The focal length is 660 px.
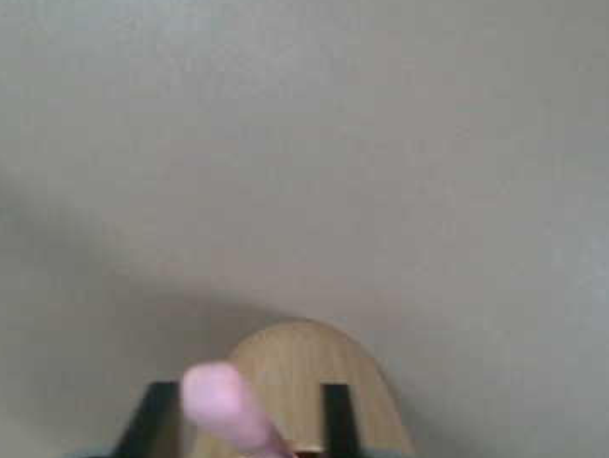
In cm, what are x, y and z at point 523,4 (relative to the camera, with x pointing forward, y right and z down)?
(28.6, 9.7, -10.0)

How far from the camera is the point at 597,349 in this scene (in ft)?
1.00

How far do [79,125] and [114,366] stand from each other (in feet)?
0.36

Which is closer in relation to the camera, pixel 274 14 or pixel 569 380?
pixel 274 14

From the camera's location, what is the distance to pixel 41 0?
279 millimetres

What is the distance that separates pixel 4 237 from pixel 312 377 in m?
0.16

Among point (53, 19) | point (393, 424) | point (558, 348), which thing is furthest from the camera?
point (558, 348)

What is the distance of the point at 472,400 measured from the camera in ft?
1.00

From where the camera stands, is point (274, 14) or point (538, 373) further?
point (538, 373)

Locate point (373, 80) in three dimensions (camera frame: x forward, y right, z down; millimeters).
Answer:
(288, 30, -66)

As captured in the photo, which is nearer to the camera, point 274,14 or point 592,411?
point 274,14

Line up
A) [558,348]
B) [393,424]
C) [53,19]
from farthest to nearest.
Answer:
1. [558,348]
2. [53,19]
3. [393,424]

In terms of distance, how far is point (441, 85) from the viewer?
28.9cm

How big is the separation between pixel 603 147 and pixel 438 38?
0.293 feet

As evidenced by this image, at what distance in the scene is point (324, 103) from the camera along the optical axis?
288 mm

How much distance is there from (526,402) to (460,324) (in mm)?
48

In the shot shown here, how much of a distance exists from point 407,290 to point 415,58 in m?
0.10

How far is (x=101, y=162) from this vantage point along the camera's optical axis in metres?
0.29

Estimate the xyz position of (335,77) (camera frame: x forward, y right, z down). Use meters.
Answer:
(0.287, 0.014, -0.067)

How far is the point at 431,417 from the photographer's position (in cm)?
30.6

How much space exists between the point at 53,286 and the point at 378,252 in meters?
0.14

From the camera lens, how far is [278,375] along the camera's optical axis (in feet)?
0.74

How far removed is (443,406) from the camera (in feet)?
1.00
